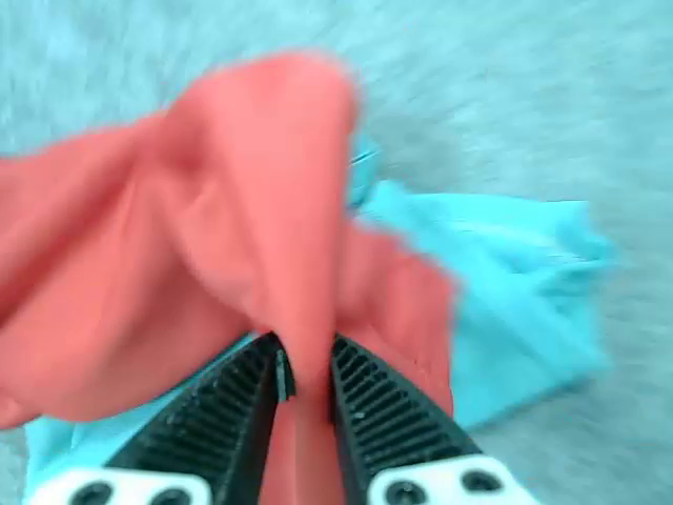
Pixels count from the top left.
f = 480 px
The teal shirt at (505,295) and the surface at (105,46): how much farther off is the second one?
A. 7 cm
B. 33 cm
C. 3 cm
D. 15 cm
C
Give me the direct distance from the surface at (633,153) to the surface at (105,46).
A. 3 cm
B. 25 cm
C. 13 cm
D. 6 cm
B
Depth difference? the surface at (142,384) vs. the surface at (205,425).
A. 13 cm
B. 8 cm
B
